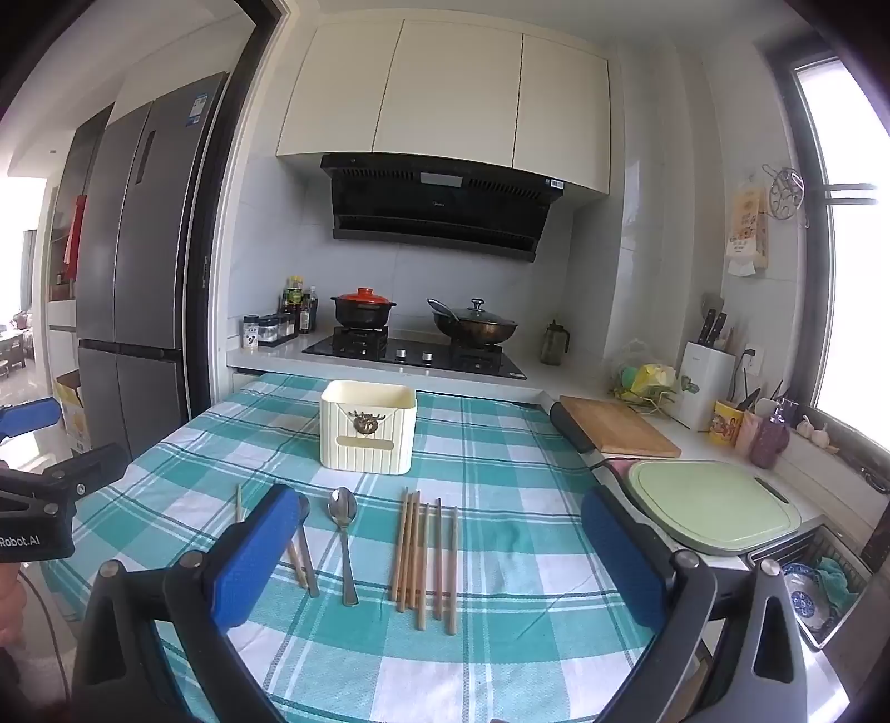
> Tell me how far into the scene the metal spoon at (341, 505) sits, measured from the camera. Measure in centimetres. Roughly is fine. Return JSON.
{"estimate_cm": 44}
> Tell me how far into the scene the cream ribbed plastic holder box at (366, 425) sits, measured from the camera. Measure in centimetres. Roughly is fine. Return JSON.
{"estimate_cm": 54}
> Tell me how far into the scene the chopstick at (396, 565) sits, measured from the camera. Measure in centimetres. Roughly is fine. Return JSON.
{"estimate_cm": 37}
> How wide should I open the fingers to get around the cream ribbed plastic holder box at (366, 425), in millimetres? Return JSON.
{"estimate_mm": 156}
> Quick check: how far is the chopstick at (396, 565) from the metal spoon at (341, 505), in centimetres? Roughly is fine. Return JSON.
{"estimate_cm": 12}
